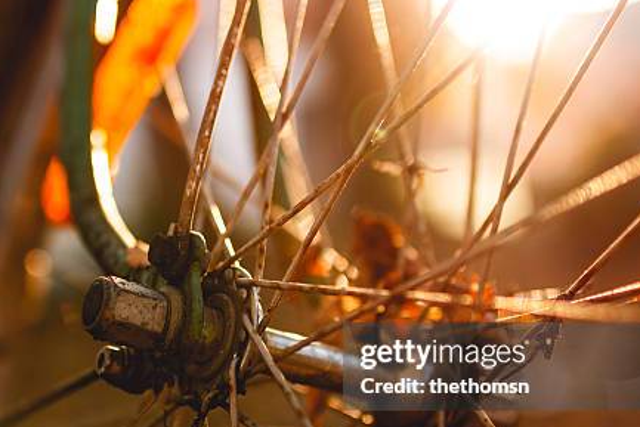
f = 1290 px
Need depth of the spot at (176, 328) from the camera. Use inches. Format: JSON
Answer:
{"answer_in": 12.2}
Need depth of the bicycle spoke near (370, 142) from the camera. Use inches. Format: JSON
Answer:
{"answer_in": 12.7}
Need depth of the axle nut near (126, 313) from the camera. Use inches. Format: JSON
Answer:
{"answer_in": 12.0}
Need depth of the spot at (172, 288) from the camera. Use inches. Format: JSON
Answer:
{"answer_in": 12.3}
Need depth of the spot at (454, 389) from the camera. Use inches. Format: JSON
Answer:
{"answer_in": 13.3}
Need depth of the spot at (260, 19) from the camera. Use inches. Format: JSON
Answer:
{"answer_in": 18.4}
